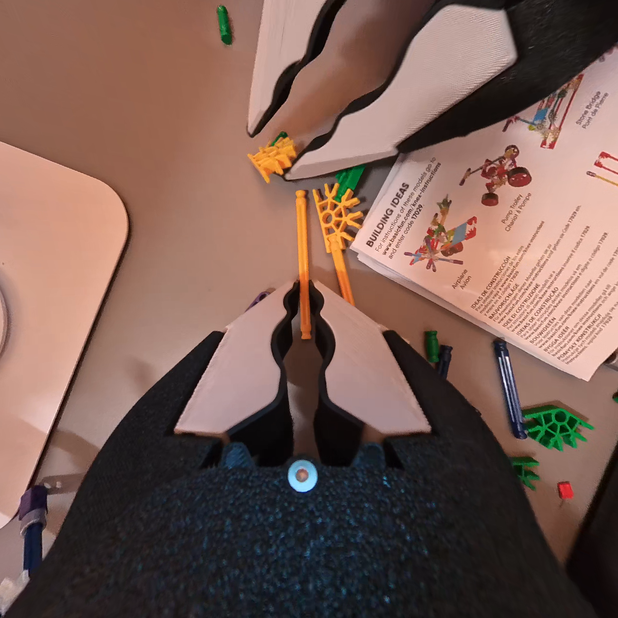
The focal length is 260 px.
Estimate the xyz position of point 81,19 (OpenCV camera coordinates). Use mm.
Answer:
(-140, -177, 159)

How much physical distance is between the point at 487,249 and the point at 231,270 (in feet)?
0.468

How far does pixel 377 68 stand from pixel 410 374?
18.0cm

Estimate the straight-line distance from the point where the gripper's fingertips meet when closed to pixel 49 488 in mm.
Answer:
201

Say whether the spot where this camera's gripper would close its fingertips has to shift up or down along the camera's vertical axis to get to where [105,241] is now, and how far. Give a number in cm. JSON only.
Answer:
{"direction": "up", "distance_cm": 2.5}

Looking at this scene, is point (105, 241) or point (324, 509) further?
point (105, 241)

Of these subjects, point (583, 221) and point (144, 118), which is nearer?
point (583, 221)

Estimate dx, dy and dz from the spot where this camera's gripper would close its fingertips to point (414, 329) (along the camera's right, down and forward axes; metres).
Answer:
(0.062, 0.028, 0.001)

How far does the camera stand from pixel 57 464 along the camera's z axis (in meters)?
0.157

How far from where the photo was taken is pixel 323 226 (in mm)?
148

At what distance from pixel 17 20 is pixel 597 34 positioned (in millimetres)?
291

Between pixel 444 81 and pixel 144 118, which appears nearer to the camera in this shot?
pixel 444 81

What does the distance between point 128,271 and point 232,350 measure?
0.381ft

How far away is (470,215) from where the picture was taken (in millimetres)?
139

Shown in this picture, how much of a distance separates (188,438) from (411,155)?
0.535ft

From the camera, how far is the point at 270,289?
0.156 metres

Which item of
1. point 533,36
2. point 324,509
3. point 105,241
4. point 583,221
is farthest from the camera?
point 105,241

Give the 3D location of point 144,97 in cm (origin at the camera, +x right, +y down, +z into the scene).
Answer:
(-10.0, -12.9, 15.8)

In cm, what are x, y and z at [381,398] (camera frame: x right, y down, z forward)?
(2.0, 2.4, 7.1)

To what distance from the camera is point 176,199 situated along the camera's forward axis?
157mm

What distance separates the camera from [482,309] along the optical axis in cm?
14.0

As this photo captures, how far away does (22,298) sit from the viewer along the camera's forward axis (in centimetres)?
15.6

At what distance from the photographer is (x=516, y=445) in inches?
5.91

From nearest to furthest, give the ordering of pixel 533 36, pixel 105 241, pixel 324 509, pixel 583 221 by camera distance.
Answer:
pixel 324 509, pixel 533 36, pixel 583 221, pixel 105 241

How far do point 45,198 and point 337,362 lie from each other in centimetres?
20.2

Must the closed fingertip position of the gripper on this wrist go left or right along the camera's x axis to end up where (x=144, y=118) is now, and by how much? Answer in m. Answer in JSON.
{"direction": "left", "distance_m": 0.100}

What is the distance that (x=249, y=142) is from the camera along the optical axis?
0.156 meters
